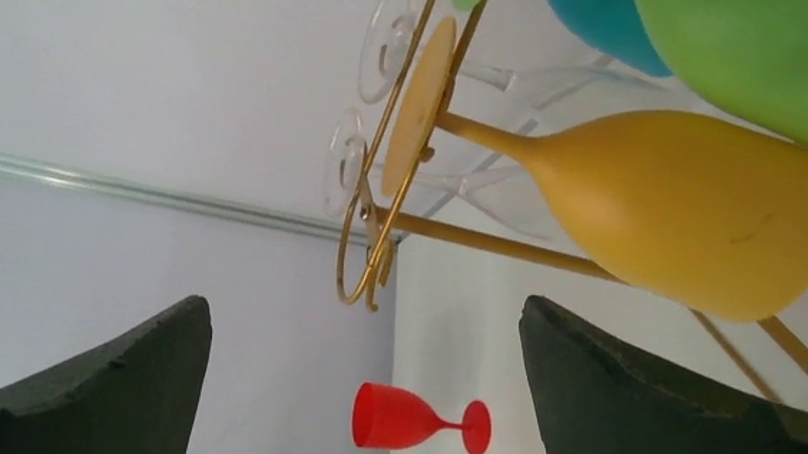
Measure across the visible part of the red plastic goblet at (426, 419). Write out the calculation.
True size ≈ 18.2 cm
Edge pixels: (352, 414), (489, 424)
Apparent size = √((489 - 352)² + (424 - 414)²) = 137 px
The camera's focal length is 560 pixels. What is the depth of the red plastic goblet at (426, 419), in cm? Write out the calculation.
Distance from the camera = focal length · true size / apparent size = 560 · 18.2 / 137 = 74.4 cm
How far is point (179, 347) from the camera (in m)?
0.12
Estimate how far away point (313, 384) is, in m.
1.07
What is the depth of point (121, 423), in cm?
9.4
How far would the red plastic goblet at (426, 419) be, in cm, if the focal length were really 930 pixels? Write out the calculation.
Distance from the camera = focal length · true size / apparent size = 930 · 18.2 / 137 = 123.5 cm
